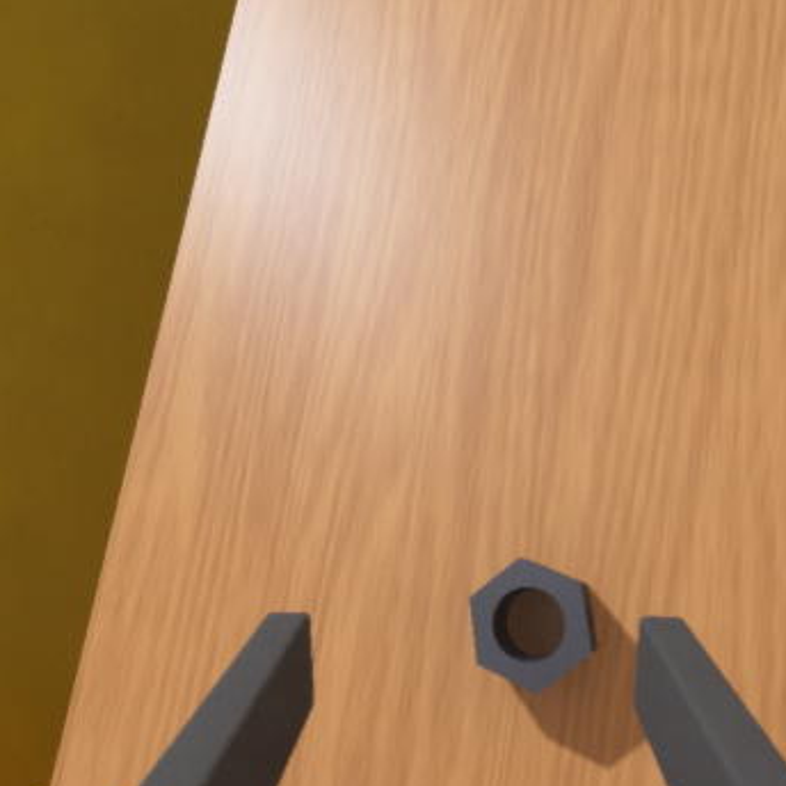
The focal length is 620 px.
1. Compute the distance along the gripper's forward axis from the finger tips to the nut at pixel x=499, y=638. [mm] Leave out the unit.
55
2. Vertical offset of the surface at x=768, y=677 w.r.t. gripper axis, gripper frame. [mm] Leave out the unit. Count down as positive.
29
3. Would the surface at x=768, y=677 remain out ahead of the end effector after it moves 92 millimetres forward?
no
